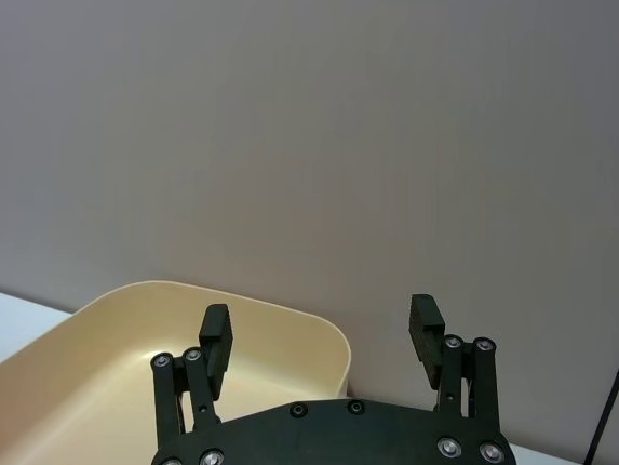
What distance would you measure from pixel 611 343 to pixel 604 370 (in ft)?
0.08

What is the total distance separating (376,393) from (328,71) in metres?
0.27

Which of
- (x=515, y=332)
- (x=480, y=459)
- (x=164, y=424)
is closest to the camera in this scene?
(x=480, y=459)

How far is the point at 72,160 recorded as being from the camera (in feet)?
1.30

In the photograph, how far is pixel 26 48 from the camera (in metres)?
0.36

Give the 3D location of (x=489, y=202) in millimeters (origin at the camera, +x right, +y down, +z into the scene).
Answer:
(113, -19, 266)

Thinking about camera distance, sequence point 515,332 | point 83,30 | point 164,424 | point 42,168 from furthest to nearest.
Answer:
point 42,168 → point 83,30 → point 515,332 → point 164,424

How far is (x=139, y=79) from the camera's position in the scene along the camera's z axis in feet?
1.07

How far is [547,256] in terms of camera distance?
0.876ft

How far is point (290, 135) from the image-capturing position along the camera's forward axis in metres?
0.30

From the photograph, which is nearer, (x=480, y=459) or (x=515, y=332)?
(x=480, y=459)

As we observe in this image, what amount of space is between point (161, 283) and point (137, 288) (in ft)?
0.08

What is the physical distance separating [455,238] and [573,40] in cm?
13.1

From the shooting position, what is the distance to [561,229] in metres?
0.26

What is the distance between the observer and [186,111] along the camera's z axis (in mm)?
323

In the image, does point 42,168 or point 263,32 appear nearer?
point 263,32

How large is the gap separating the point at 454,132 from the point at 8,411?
38.3 centimetres

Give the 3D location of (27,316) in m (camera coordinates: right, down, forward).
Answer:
(-0.334, 0.099, 0.502)

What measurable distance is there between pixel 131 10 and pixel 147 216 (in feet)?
0.57

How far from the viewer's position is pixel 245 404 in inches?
14.98

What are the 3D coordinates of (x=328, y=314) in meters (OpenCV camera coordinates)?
(0.016, 0.069, 0.361)

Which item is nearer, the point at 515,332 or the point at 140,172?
the point at 515,332

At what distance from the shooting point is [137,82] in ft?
1.08
